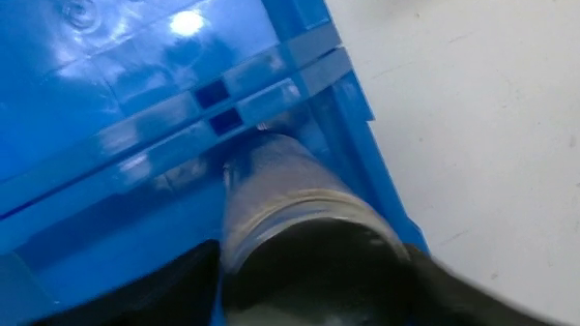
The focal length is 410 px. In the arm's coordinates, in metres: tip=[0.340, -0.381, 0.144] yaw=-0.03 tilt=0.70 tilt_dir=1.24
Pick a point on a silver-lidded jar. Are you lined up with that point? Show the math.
Silver-lidded jar: pixel (312, 259)
Where the gripper would land if lowered straight down: (308, 251)
Error right in the picture ~ -0.006 m
Error up in the picture ~ 0.011 m
Picture right, in the arm's axes = (cos(yaw), sin(yaw)) = (cos(-0.03), sin(-0.03)) = (1.000, -0.030)
Picture up, in the arm's axes = (-sin(yaw), cos(yaw)) = (0.030, 1.000)
Move = error right * picture right + error up * picture up = -0.006 * (1.000, -0.030) + 0.011 * (0.030, 1.000) = (-0.006, 0.011) m
Target = tip + move = (0.340, -0.381) + (-0.006, 0.011) = (0.334, -0.370) m
Length of the move = sqrt((-0.006)**2 + 0.011**2) = 0.013 m
Lined up (within 0.02 m)? 0.013 < 0.02, so yes
